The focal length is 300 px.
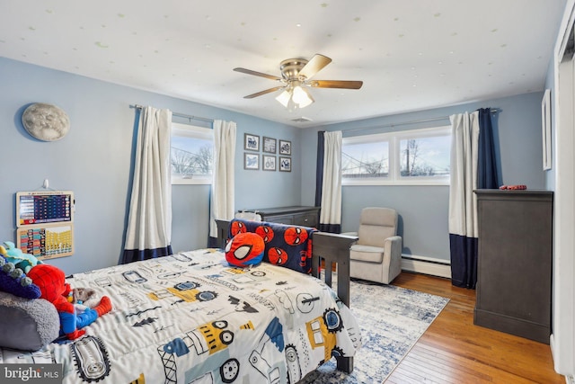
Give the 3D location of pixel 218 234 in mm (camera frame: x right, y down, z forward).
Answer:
(-704, 432, 3029)

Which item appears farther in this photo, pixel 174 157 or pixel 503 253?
pixel 174 157

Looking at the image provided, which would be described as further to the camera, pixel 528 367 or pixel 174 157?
pixel 174 157

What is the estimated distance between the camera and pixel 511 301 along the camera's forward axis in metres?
2.59

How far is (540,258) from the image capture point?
2.47 m

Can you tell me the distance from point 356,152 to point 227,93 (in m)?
2.44

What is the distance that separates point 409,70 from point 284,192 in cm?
299

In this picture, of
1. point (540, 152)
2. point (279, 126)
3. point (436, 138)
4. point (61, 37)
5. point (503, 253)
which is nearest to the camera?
point (61, 37)

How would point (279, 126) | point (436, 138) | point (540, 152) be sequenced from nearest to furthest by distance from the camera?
point (540, 152), point (436, 138), point (279, 126)

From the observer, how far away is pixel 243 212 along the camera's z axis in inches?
163

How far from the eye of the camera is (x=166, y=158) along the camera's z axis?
11.3 ft

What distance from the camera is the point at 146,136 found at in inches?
129

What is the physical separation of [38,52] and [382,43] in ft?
9.08

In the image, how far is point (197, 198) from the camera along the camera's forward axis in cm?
391

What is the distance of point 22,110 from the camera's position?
2602 mm

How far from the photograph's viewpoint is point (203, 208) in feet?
13.0

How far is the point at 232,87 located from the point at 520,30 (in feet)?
8.37

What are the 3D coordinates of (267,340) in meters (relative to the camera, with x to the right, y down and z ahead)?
(-0.10, 0.76, 1.52)

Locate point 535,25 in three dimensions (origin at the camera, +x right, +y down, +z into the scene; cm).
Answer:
(167, -112, 199)

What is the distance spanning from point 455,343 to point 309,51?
2657mm

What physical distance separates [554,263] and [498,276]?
0.50m

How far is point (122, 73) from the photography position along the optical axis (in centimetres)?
287
